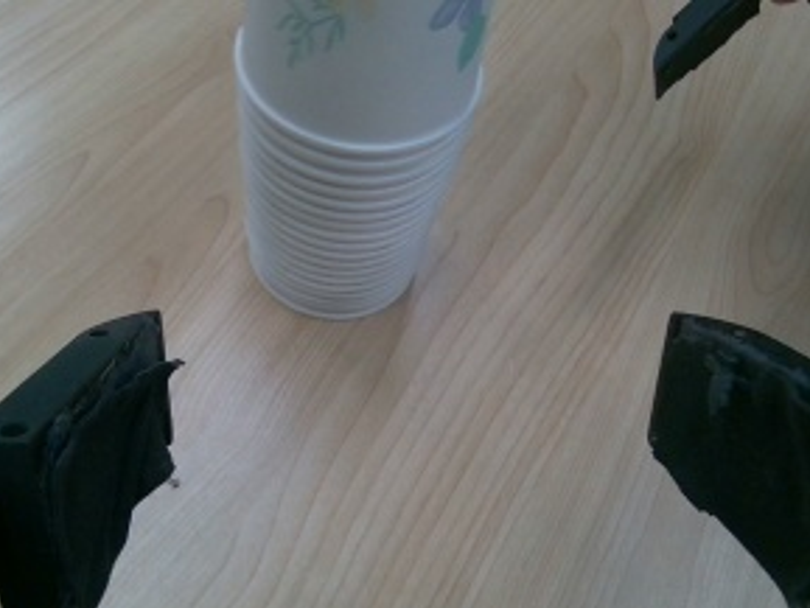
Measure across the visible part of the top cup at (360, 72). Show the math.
Real span ≈ 6.1 cm
Endpoints: (248, 72), (477, 72)
Span in pixels = 477 - 248 = 229 px
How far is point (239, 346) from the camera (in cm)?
23.6
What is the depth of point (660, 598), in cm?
20.9
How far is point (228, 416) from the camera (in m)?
0.223
